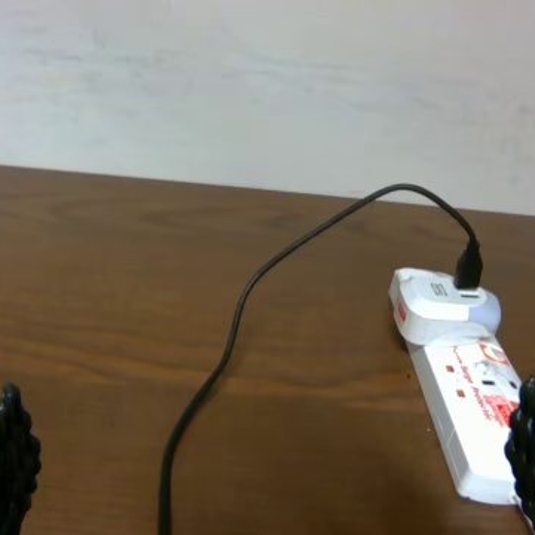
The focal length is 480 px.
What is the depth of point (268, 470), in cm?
27.3
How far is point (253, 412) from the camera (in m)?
0.308
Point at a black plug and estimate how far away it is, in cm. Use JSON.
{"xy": [468, 262], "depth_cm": 33.9}
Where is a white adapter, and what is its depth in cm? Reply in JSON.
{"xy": [445, 317], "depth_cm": 33.1}
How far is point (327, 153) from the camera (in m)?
0.591
